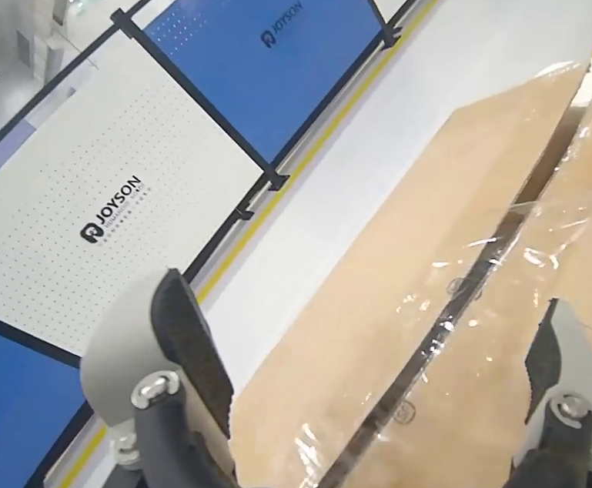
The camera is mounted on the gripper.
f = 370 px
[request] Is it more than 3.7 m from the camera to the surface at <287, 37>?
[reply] nope
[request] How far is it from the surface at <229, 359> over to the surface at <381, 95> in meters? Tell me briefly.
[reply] Best guess: 1.79 m.
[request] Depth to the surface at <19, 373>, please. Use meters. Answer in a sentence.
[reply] I'd estimate 1.88 m.
